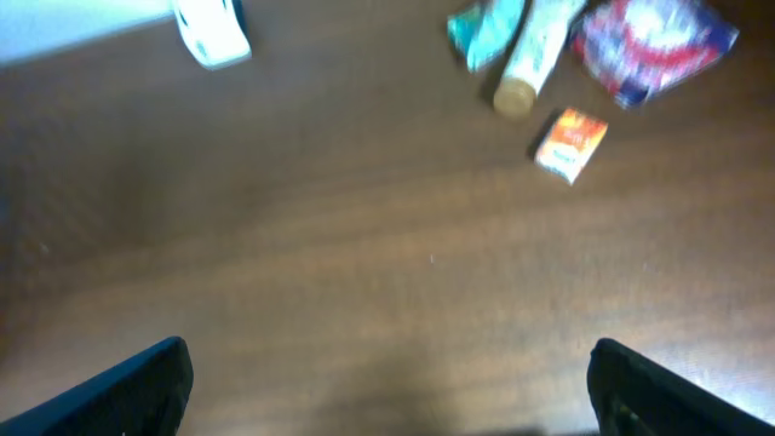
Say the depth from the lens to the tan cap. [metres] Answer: approx. 0.489 m
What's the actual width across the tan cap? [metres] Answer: approx. 0.049 m
